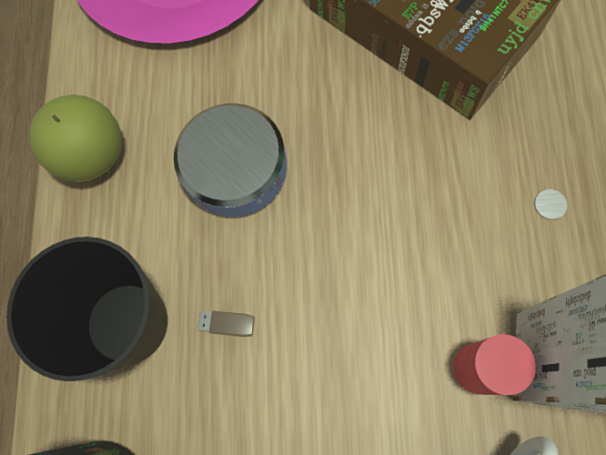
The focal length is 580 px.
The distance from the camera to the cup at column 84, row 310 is 43.5 centimetres.
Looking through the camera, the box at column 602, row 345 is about 28.4 centimetres away.
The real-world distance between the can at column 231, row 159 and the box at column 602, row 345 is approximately 27.5 centimetres.
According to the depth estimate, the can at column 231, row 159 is 43.9 centimetres from the camera.
